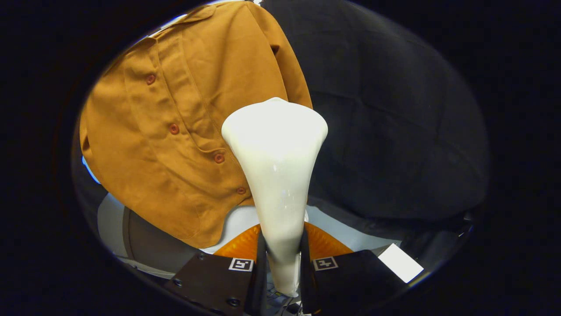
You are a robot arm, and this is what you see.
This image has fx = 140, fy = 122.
Seen from the camera, the surface at (213, 77) lies at a depth of 13.6 cm.
Depth-wise, the surface at (379, 98) exceeds the surface at (213, 150) by 17.8 cm.
Looking through the camera, the surface at (206, 121) is about 16.2 cm away.
From the camera's viewpoint, the closer of the surface at (374, 183) and the surface at (233, 103) is the surface at (233, 103).
The surface at (393, 112) sits 35.3 cm from the camera.
